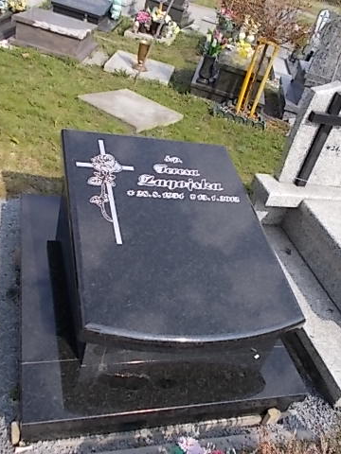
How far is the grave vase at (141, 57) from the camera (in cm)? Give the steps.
Edges: (145, 39), (138, 71)
Physical size ≈ 32.5 cm
Size in the image = √((145 - 138)² + (71 - 39)²) = 33 px
Focal length ≈ 460 px
Depth = focal length × physical size / size in the image = 460 × 32.5 / 33 = 453.0 cm
